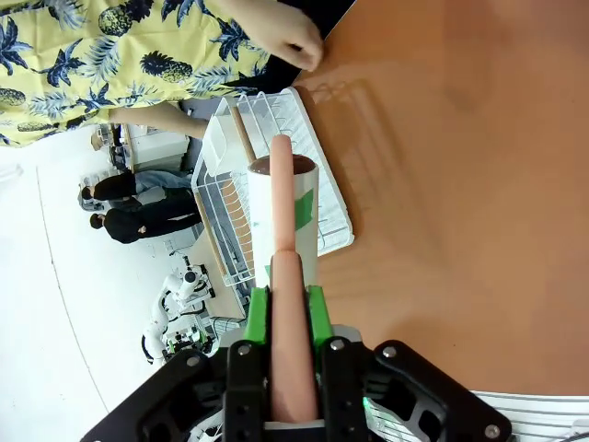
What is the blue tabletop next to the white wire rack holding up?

The tabletop is not blue; it is orange-brown, and the wire rack is resting on it.

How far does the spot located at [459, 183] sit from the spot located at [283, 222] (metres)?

0.285

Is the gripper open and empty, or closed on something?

Closed on something

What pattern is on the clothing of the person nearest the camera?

It has a print of pineapples and palm trees.

